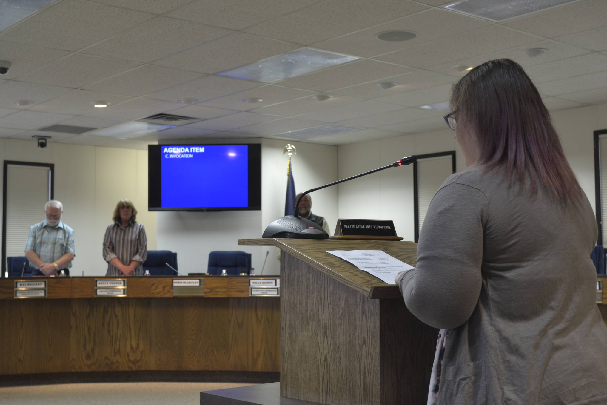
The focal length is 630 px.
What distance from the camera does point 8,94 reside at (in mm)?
6235

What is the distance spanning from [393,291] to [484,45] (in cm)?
387

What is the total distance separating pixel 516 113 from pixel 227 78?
481cm

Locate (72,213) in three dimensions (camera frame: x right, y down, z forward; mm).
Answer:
(-3515, 170, 9570)

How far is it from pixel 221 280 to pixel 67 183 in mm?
5153

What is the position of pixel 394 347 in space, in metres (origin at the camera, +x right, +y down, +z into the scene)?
(0.21, 0.34, 1.47)

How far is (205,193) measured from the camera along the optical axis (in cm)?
873

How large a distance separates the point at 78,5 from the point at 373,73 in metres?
2.65

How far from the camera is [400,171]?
9.12m

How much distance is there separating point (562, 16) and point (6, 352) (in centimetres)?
499

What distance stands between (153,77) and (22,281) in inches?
81.5

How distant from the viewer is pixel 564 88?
618cm

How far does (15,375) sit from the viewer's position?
5308mm

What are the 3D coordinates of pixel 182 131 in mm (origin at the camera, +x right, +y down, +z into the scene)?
(-1633, -955, 8500)

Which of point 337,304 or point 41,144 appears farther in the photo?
point 41,144

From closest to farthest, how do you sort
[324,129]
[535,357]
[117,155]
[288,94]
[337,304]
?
[535,357]
[337,304]
[288,94]
[324,129]
[117,155]

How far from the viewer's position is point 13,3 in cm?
383

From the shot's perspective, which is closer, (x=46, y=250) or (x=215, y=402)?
(x=215, y=402)

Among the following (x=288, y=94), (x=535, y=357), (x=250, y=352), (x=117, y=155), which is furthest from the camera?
(x=117, y=155)

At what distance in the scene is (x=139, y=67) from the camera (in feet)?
17.4

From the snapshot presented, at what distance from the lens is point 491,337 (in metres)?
1.09

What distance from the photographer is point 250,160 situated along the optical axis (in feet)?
28.7

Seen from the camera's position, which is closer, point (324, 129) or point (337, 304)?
point (337, 304)
